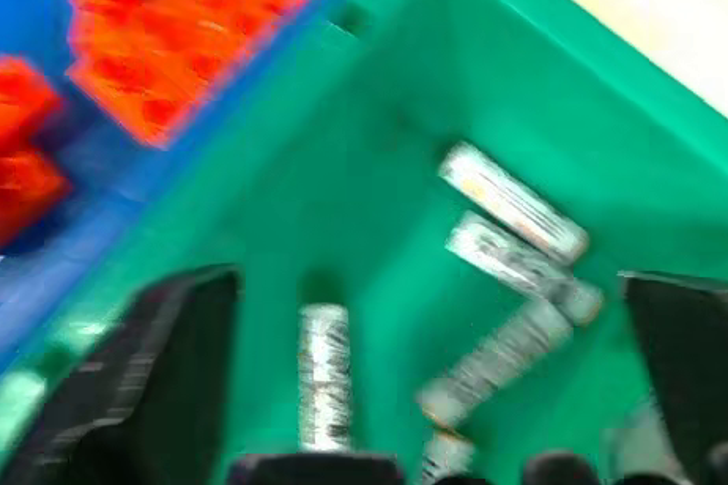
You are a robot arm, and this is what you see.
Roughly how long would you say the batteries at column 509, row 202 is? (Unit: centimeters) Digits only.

5.5

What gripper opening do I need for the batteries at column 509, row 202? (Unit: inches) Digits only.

0.6

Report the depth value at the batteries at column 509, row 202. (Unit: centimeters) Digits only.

20.0

